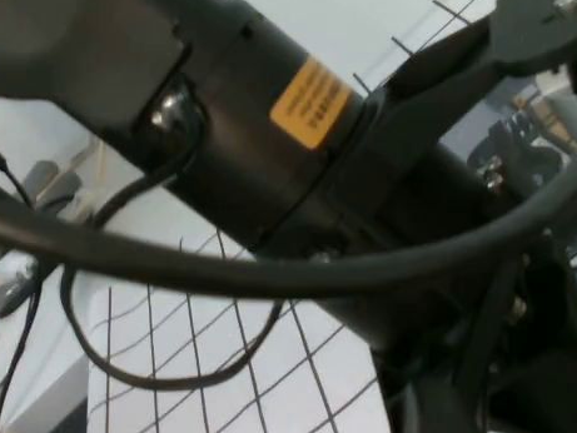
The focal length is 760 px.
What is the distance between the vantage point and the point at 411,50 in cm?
57.6

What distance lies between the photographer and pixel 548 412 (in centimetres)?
23.0

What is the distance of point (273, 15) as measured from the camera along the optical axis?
32.41 inches

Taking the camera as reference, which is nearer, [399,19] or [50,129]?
[399,19]

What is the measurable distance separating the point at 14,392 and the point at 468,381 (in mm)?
562

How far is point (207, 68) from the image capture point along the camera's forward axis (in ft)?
0.637

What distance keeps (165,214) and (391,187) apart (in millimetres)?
507

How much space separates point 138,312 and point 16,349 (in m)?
0.144

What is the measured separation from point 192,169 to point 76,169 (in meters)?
0.787

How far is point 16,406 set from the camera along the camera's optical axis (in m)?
0.637

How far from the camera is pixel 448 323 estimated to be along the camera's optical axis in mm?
205

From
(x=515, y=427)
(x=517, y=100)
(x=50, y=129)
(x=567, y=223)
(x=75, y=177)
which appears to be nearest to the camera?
(x=515, y=427)

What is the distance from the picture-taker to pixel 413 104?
0.630 ft

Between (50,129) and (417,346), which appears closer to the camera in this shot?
(417,346)

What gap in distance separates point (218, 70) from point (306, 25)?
0.576 m

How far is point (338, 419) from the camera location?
0.381 m

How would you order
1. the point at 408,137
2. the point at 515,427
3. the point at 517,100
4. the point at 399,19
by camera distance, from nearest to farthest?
the point at 408,137 → the point at 515,427 → the point at 517,100 → the point at 399,19

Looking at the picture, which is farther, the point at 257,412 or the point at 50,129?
the point at 50,129

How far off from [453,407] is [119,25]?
0.429 feet

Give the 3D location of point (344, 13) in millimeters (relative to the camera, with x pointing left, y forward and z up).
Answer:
(-51, 705, 187)

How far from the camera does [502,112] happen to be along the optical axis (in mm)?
422

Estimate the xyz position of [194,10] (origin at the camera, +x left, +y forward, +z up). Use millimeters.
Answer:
(24, 194, 52)

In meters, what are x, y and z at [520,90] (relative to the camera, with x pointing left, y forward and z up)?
(-0.126, 0.422, 0.069)
